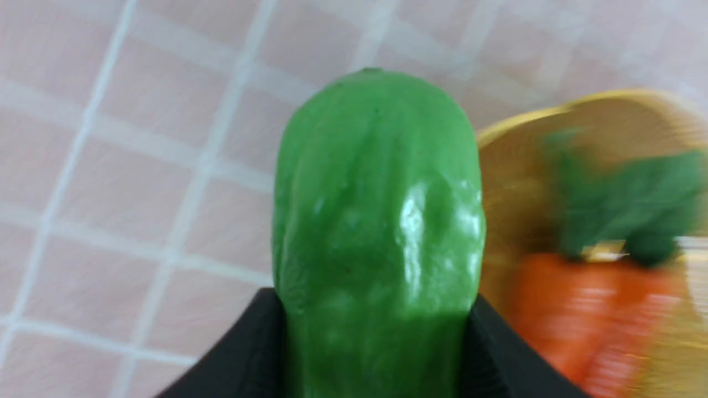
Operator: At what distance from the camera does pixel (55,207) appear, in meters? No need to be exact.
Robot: 0.17
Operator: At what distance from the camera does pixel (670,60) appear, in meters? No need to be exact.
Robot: 0.24
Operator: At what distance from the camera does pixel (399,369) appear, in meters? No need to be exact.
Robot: 0.09
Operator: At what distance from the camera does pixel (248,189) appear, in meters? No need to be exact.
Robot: 0.19
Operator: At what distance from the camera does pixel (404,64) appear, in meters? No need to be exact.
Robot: 0.20
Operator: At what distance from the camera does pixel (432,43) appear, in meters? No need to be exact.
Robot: 0.20
